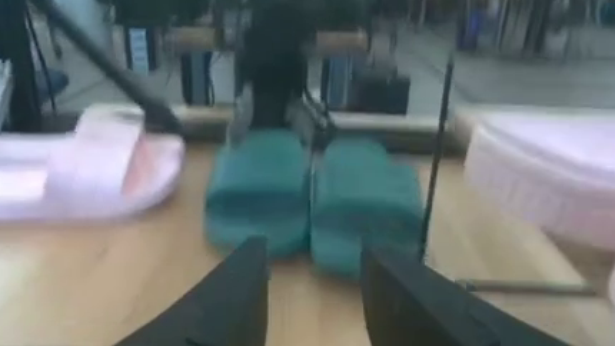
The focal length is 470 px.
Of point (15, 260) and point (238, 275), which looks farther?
point (15, 260)

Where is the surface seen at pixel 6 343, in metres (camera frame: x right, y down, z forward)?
(-0.206, 0.117, 0.294)

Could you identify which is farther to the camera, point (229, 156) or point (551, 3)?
point (551, 3)

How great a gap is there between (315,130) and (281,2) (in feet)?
0.806

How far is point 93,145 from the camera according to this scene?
18.97 inches

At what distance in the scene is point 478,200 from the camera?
1.793ft

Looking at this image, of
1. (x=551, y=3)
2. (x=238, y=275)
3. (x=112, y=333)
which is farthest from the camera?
(x=551, y=3)

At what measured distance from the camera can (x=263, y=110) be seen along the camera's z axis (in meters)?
0.631

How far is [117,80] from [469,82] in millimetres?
3828

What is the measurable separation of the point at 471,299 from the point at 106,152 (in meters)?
0.468

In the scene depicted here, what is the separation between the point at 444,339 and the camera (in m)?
0.067

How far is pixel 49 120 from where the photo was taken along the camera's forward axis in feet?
2.200

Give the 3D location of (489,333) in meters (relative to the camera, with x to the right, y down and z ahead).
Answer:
(0.025, 0.023, 0.066)

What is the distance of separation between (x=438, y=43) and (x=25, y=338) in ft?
15.037

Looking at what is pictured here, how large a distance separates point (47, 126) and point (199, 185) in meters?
0.295

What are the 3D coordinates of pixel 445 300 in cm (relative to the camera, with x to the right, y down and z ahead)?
(2.2, 2.1, 7.6)

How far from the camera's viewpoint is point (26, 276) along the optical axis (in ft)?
1.189

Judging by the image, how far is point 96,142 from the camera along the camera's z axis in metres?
0.491

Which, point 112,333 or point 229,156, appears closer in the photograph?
point 112,333

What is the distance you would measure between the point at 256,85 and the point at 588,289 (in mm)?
430

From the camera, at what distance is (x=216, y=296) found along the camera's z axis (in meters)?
0.074

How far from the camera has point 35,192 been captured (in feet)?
1.431

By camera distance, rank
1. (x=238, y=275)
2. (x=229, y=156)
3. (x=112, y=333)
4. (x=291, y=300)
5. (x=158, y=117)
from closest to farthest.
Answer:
(x=238, y=275)
(x=112, y=333)
(x=291, y=300)
(x=229, y=156)
(x=158, y=117)
